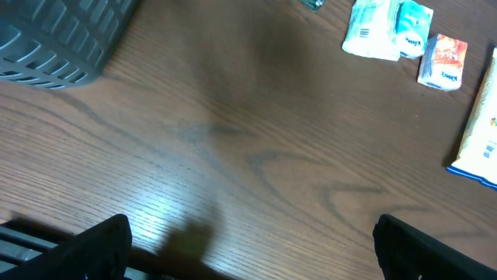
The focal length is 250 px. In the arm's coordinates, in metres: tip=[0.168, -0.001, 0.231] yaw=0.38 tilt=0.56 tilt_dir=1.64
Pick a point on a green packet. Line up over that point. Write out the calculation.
Green packet: at (415, 15)
Going straight down, the gripper lands at: (214, 178)
Error right in the picture: about 0.282 m
Error up in the picture: about 0.239 m
Picture right, in the arm's axes = (cos(yaw), sin(yaw)) = (cos(0.38), sin(0.38)) = (0.929, 0.371)
Picture up, in the arm's axes = (-sin(yaw), cos(yaw)) = (-0.371, 0.929)
Move = error right * picture right + error up * picture up = 0.282 * (0.929, 0.371) + 0.239 * (-0.371, 0.929) = (0.173, 0.327) m
New position = tip + move = (0.168, -0.001) + (0.173, 0.327) = (0.341, 0.326) m
Distance to move = sqrt(0.173^2 + 0.327^2) = 0.370 m
Lined up before the move (within 0.02 m)? 0.370 >= 0.02, so no
